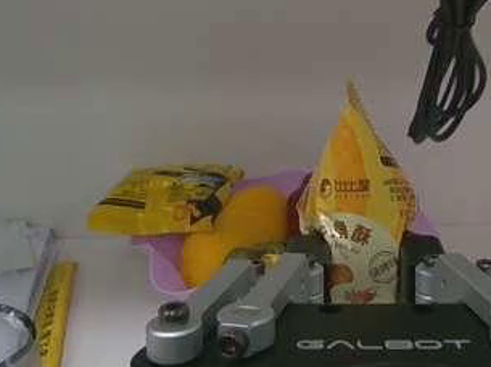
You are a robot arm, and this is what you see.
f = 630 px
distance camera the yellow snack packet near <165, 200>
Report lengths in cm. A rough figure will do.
46 centimeters.
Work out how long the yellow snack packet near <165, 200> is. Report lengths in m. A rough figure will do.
0.09 meters.
